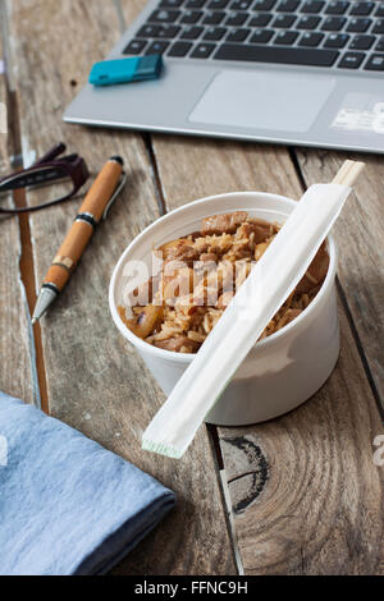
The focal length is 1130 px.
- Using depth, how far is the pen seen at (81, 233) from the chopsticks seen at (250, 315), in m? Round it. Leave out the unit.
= 0.21
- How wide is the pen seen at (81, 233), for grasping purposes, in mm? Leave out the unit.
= 14
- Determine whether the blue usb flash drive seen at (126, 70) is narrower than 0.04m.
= Yes
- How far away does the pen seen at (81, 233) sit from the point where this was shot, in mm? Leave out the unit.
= 737
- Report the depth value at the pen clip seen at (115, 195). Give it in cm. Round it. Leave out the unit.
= 77
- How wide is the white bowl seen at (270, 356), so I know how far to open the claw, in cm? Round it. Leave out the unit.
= 12
